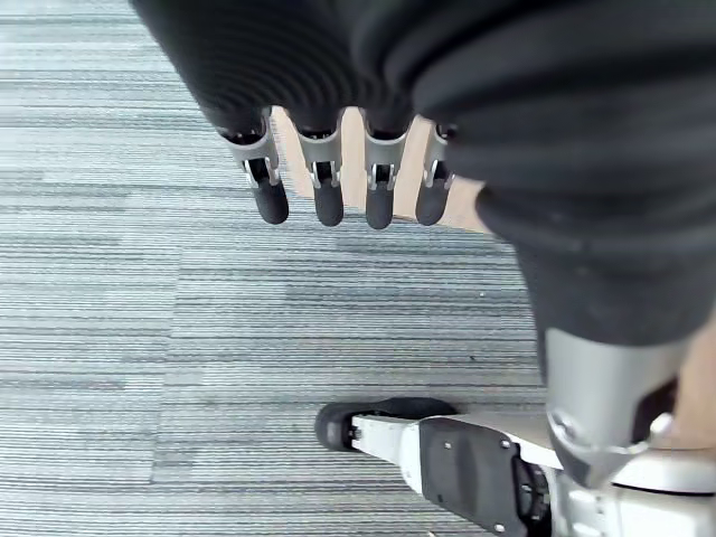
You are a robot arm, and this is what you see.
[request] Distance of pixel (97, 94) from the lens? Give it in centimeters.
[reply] 57.0
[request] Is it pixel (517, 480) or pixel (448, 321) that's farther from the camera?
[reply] pixel (448, 321)
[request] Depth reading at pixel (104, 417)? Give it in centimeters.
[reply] 44.3
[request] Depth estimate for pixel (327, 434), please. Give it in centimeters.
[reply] 42.6
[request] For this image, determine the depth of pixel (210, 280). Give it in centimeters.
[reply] 49.8
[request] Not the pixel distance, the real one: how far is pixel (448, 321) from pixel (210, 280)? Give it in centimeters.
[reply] 35.4
